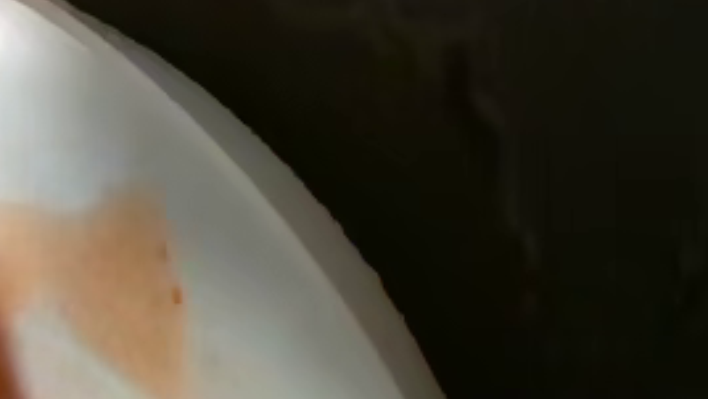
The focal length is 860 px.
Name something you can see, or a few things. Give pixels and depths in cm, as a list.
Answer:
- plate (188,249): 11.3 cm

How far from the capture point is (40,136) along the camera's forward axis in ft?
0.40

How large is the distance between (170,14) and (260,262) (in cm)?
3.4

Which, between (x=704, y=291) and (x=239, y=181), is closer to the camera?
(x=704, y=291)

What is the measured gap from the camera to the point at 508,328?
3.71 inches

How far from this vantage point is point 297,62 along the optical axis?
105 millimetres

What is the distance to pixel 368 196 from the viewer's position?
102mm

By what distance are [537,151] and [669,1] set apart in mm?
20

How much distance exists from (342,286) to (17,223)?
0.06 m

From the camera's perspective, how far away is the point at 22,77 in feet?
0.40

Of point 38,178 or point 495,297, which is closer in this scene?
point 495,297

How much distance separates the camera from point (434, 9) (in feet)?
0.31

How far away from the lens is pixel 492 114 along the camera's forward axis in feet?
0.30

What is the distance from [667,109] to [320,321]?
4.7cm

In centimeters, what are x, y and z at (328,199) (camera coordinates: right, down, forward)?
(-0.3, 0.0, 10.5)

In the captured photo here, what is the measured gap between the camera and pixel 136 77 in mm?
111

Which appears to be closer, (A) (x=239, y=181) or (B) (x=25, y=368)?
(A) (x=239, y=181)

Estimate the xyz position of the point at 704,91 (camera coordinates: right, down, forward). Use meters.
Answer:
(0.033, -0.010, 0.078)
